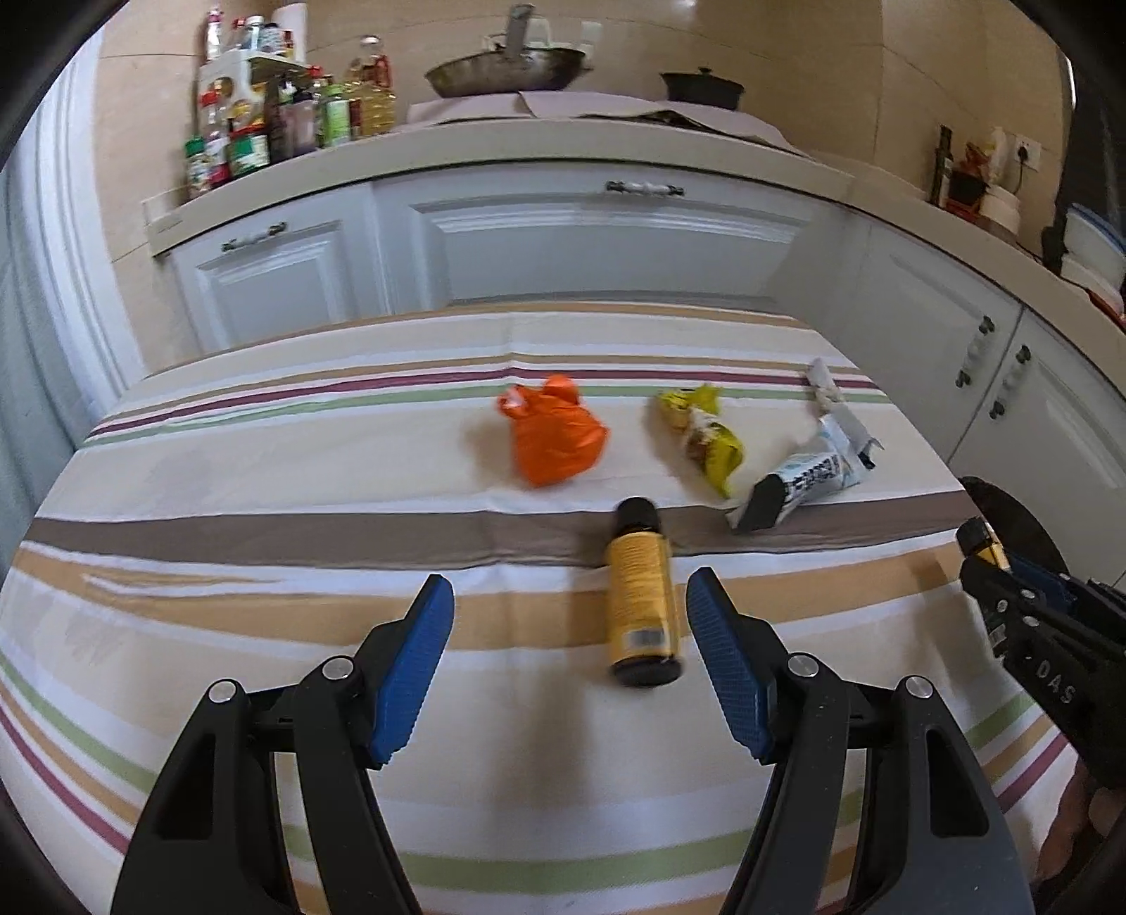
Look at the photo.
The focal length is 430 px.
To reach the yellow bottle, which vertical direction in the picture must the small white wrapper located at x=823, y=380 travel?
Answer:
down
The yellow bottle remains still. In the picture, must the yellow wrapper located at x=704, y=437 travel down or up to get to it?
Answer:
down
right or left: where does the small white wrapper located at x=823, y=380 have to go to get to the orange crumpled bag located at x=555, y=439?
Answer:
left
Move the white snack packet, not the camera: which way, horizontally, gets it centred in the image?
Answer:
left
In the photo, is the yellow bottle right or left of the small white wrapper located at x=823, y=380?
Answer:
left
What depth direction, closer to the camera or farther from it, takes the small white wrapper located at x=823, y=380 to the yellow bottle?
Answer:
closer
Does the orange crumpled bag located at x=555, y=439 have a width below 0.8 inches?
Answer:
No.
